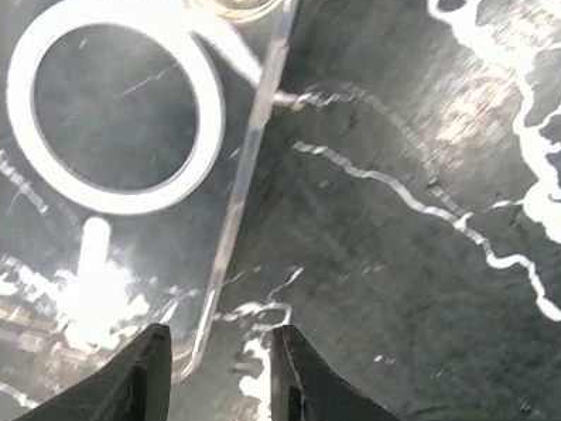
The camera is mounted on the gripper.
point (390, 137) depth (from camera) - 16 cm
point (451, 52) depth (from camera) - 15 cm
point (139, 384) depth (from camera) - 11 cm
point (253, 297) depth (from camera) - 18 cm
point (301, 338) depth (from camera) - 13 cm
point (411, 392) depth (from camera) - 19 cm
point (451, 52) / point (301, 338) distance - 8 cm
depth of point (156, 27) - 15 cm
